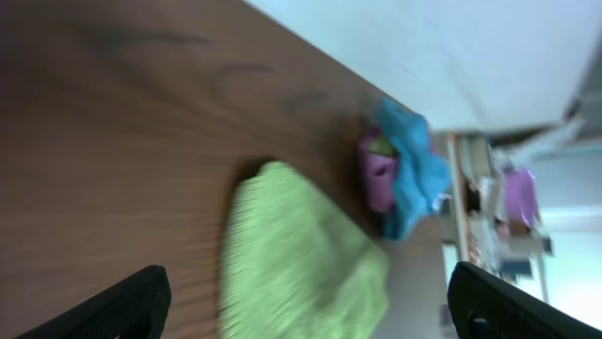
sideways move needed to align with the cloth seen at 306,266?

0.004 m right, more or less.

how far till the fingertips are even with the cloth seen at 306,266

I'd say 0.195 m.

